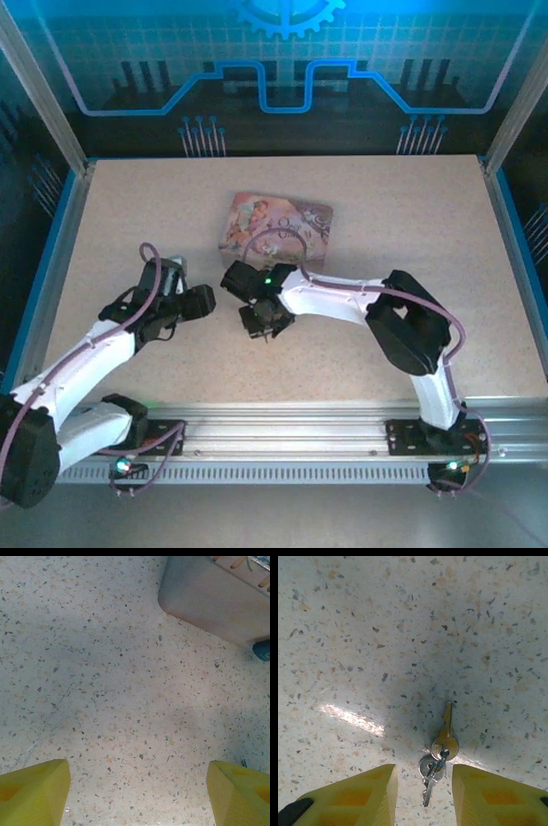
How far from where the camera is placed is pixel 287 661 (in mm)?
110

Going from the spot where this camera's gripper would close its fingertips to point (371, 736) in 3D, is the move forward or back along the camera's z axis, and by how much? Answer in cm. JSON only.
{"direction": "forward", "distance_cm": 2.1}

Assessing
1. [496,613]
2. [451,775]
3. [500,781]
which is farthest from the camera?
[451,775]

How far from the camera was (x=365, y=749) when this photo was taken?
0.116 meters

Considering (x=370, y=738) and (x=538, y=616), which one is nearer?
(x=538, y=616)

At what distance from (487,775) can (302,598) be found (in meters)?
0.108

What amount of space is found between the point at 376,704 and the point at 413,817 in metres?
0.068

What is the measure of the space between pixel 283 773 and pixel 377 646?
92 mm

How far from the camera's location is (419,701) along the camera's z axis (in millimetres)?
106

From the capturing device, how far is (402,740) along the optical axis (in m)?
0.112

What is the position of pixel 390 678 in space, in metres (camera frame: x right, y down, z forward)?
(-0.010, -0.006, 0.105)

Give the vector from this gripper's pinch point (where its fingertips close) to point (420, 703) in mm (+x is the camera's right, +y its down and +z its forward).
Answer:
(-1, -30, 13)

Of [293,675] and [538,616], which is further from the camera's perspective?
[293,675]

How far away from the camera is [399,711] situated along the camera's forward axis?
4.26 inches

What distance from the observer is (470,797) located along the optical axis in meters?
0.063

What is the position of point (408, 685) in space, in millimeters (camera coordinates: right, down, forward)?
(-2, -3, 105)

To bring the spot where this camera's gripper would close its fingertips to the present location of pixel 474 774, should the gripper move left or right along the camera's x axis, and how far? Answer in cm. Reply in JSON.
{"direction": "right", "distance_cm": 1.8}

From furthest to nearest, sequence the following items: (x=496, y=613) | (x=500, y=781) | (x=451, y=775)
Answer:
1. (x=451, y=775)
2. (x=496, y=613)
3. (x=500, y=781)

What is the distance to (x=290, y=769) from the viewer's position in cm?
12.5

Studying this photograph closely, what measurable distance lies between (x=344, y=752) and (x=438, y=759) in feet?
0.163

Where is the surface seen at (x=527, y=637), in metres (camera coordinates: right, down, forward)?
(0.049, -0.023, 0.093)

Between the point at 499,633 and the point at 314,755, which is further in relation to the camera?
the point at 314,755

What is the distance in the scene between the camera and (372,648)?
103 mm

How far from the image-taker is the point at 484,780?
0.073 metres

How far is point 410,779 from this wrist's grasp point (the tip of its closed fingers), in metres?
0.028

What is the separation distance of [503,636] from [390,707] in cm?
6.1

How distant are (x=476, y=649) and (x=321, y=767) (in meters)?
0.102
